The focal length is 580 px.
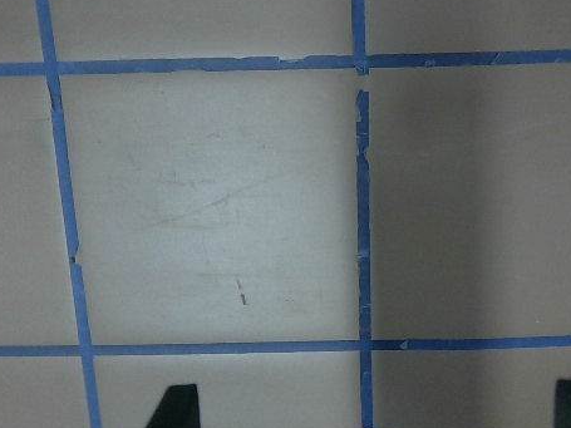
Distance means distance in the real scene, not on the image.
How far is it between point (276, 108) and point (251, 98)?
0.021 meters

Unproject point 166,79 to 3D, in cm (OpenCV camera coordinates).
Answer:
(-9.3, -10.5, 45.7)

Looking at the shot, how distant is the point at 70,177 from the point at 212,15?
0.574 feet

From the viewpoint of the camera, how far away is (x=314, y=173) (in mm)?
468

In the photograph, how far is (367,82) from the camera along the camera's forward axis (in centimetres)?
44.5

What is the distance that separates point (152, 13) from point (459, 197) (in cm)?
28.1

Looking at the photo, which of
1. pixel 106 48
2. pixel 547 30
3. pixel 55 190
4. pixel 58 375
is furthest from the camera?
pixel 58 375

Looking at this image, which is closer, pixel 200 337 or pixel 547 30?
pixel 547 30

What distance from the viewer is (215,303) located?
50.5 centimetres

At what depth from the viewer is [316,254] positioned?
0.487m

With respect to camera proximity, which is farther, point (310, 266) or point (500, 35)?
point (310, 266)

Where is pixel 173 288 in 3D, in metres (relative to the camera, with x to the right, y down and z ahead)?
(-0.094, 0.062, 0.504)

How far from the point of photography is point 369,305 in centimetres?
49.5

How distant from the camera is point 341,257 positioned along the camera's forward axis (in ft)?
1.594

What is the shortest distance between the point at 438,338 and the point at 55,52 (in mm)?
389

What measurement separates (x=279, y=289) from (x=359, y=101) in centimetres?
17.1

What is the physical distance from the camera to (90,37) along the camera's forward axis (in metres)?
0.453

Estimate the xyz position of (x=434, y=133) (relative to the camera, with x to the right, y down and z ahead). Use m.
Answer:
(0.118, -0.064, 0.452)

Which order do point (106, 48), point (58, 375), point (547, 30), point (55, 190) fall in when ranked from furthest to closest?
1. point (58, 375)
2. point (55, 190)
3. point (106, 48)
4. point (547, 30)

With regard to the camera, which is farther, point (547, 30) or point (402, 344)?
point (402, 344)

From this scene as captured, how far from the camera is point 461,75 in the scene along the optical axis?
0.438 metres

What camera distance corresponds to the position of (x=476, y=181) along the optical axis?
0.460m

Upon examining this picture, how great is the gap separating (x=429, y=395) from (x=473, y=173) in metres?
0.202
